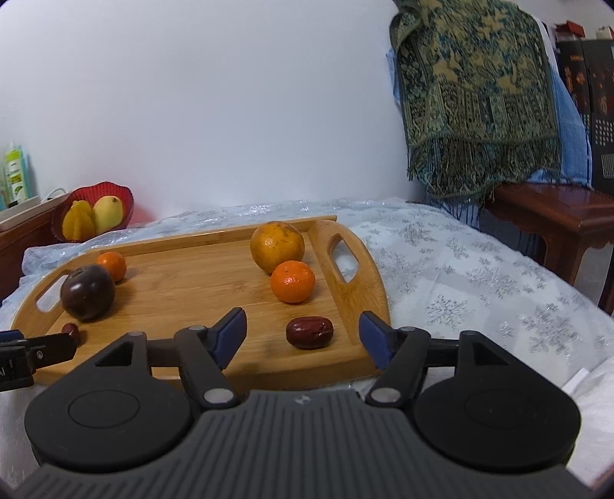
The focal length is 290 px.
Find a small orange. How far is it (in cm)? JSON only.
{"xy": [292, 279], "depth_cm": 22.3}
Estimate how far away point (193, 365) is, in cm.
7.0
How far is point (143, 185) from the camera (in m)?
0.648
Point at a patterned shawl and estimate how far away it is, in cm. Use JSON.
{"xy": [478, 104], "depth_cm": 56.5}
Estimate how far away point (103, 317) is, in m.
0.222
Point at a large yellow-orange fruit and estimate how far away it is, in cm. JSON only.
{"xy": [276, 243], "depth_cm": 25.8}
